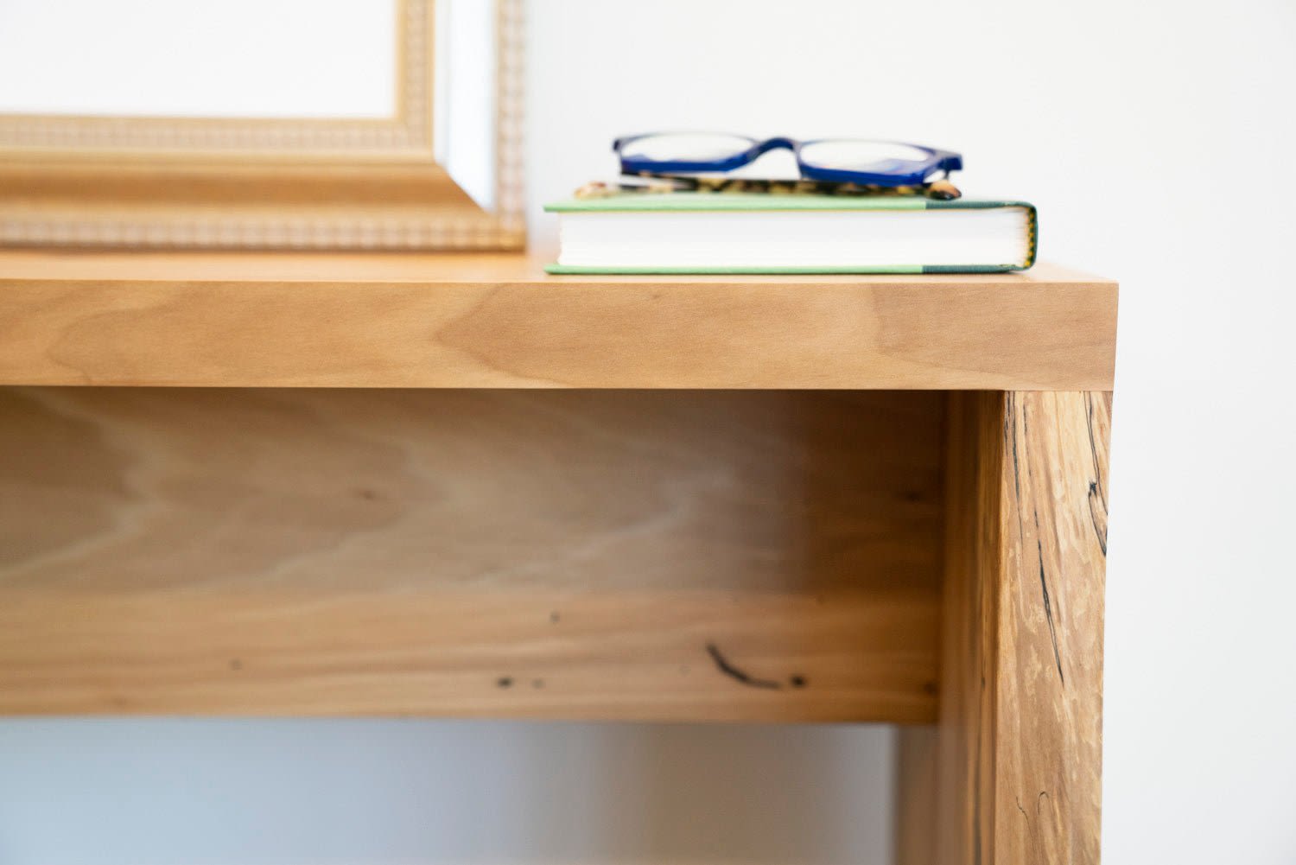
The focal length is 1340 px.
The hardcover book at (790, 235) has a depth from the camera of 19.9 inches.
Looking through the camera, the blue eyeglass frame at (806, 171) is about 21.5 inches away.
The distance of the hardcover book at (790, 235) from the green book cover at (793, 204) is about 0.5 inches.
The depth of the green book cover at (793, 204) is 19.7 inches.
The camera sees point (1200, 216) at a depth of 28.8 inches.
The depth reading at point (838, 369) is 18.7 inches.
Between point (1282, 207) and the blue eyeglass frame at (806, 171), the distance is 13.3 inches.
